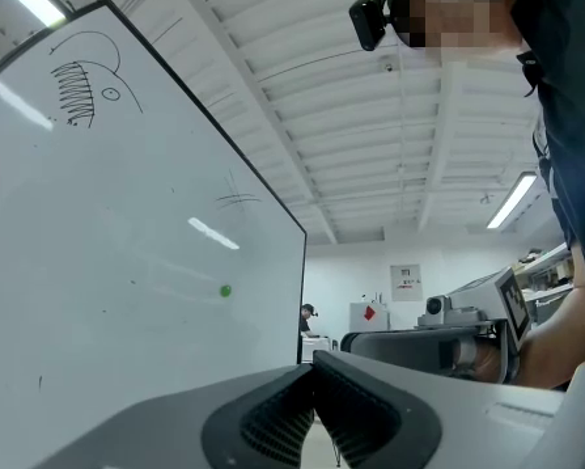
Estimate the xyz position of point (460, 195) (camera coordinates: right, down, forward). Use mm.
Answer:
(2397, -630, 2292)

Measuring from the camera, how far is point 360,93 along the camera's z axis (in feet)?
4.797

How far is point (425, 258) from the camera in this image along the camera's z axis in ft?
9.472

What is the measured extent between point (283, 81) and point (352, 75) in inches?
21.82

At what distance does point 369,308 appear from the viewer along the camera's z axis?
8.554 feet

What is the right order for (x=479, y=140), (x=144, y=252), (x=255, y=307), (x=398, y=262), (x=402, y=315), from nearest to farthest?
(x=144, y=252) → (x=255, y=307) → (x=479, y=140) → (x=402, y=315) → (x=398, y=262)

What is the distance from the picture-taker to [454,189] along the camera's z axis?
84.04 inches

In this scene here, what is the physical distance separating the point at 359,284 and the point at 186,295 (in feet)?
10.208

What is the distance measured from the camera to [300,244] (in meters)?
1.061

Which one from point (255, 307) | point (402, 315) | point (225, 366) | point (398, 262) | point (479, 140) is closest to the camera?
point (225, 366)

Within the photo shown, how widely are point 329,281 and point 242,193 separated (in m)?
2.967

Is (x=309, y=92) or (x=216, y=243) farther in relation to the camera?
(x=309, y=92)

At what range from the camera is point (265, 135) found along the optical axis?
193.8cm

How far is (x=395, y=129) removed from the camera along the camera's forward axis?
1.700m

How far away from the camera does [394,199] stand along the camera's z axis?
2705 mm

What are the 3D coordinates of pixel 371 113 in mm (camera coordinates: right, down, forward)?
(689, -1132, 1609)

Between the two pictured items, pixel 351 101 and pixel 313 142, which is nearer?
pixel 351 101

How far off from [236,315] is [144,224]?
348 millimetres

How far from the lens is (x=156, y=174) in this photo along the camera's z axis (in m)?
0.369

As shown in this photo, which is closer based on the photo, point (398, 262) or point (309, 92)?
point (309, 92)

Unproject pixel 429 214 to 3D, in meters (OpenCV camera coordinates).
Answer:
(2.237, -0.384, 2.811)

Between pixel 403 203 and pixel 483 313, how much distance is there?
121.60 inches

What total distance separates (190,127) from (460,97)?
6.218 ft
